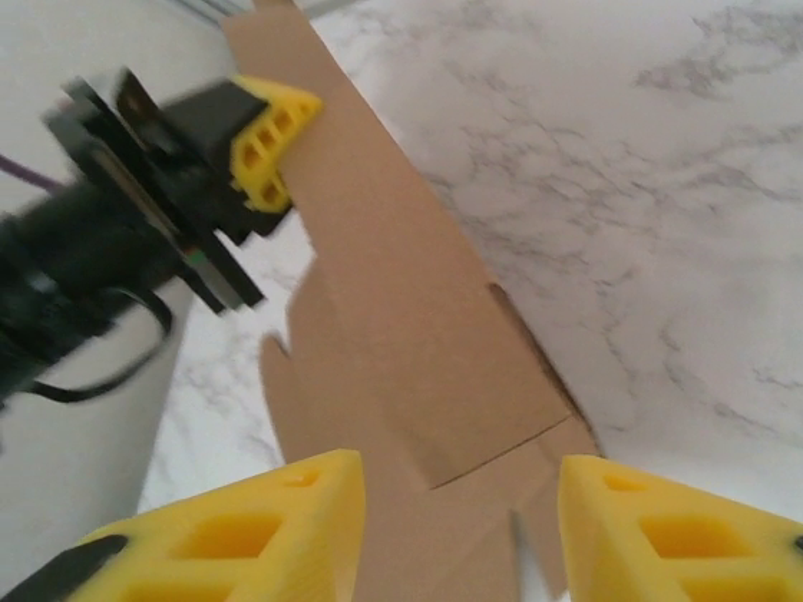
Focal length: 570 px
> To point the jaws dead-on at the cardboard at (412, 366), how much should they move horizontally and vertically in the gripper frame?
It's 1.4cm to the left and 2.2cm down in the gripper's frame.
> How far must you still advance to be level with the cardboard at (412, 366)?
Roughly 6.4cm.
